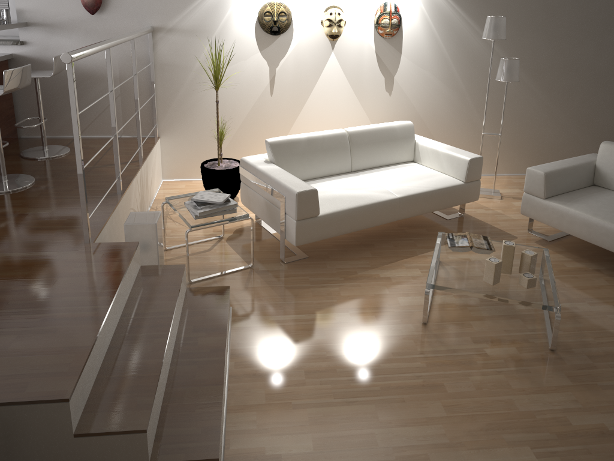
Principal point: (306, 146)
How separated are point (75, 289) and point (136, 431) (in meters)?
0.83

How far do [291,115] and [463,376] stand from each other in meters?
3.11

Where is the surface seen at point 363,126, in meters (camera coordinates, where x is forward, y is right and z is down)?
(4.47, 0.48, -0.17)

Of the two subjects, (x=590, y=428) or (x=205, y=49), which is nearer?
(x=590, y=428)

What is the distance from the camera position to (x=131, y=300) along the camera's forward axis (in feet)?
8.69

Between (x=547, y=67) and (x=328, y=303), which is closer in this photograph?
(x=328, y=303)

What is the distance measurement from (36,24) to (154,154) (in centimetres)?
156

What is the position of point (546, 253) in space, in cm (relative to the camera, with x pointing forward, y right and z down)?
(335, 153, 68)

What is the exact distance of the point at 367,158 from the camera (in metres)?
4.44

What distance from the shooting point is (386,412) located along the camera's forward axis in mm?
2366

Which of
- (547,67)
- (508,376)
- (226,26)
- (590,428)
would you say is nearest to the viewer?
(590,428)

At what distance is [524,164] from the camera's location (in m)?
5.61

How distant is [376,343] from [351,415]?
0.54 meters

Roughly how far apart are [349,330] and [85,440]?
4.90 feet

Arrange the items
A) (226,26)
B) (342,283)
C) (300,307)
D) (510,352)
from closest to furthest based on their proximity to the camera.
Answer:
(510,352)
(300,307)
(342,283)
(226,26)

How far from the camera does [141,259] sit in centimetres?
317

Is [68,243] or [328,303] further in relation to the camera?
[328,303]

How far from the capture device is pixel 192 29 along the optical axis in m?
4.87

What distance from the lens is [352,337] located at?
2883 millimetres

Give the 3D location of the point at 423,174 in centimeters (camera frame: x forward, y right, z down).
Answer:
(433, 96, 24)

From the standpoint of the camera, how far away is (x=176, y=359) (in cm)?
245

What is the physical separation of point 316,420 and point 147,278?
1.16 meters

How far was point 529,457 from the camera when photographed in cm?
215
